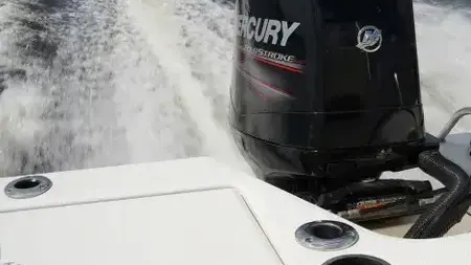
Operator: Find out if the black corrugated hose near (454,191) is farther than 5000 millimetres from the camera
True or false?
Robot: False
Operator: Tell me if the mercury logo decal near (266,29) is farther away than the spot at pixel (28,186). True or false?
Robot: True
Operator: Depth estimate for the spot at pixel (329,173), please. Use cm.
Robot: 247.4 centimetres
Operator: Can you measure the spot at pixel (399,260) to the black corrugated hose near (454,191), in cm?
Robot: 42.2 centimetres
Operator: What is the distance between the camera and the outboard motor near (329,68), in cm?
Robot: 245.2 centimetres
